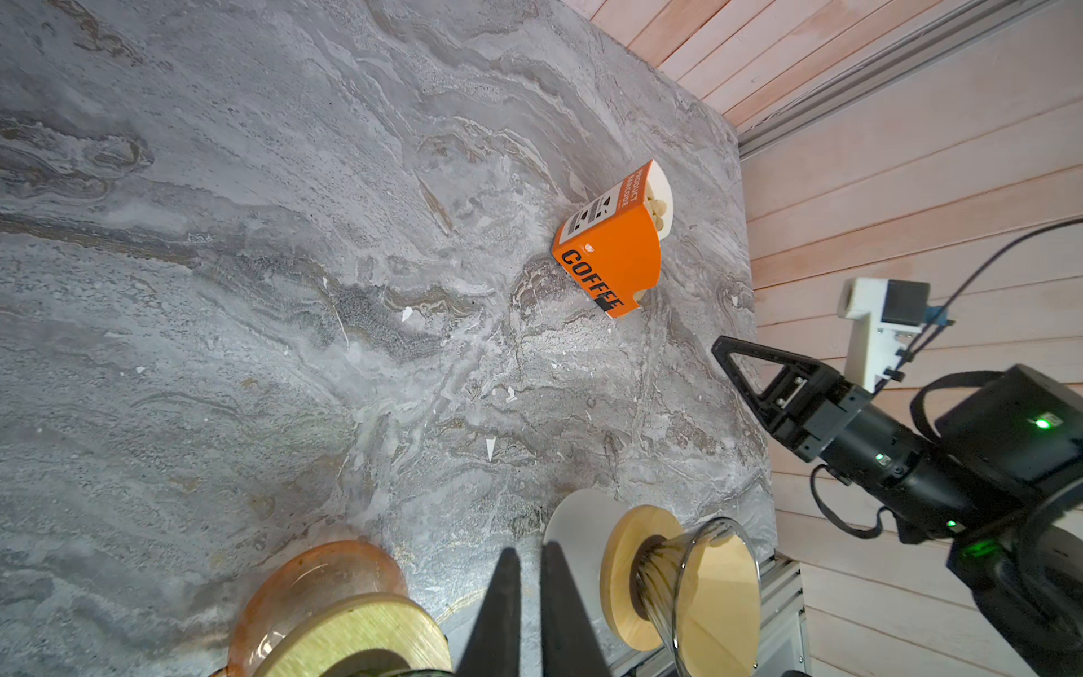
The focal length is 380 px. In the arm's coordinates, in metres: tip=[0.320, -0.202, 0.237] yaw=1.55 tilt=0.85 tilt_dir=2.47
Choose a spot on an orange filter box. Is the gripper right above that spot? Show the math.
Orange filter box: pixel (607, 250)
Where the gripper would land: (347, 472)
Error right in the picture: about 0.205 m
Error up in the picture: about 0.186 m
Picture right, in the arm's axes = (cos(yaw), sin(yaw)) = (cos(1.55), sin(1.55)) = (0.021, 1.000)
Picture up, in the arm's axes = (-sin(yaw), cos(yaw)) = (-1.000, 0.021)
Move = error right * picture right + error up * picture up = 0.205 * (0.021, 1.000) + 0.186 * (-1.000, 0.021) = (-0.182, 0.209) m
Target = tip + move = (0.320, -0.202) + (-0.182, 0.209) = (0.138, 0.007) m
Length of the move = sqrt((-0.182)^2 + 0.209^2) = 0.277 m
Lined up (within 0.02 m)? 0.277 >= 0.02, so no
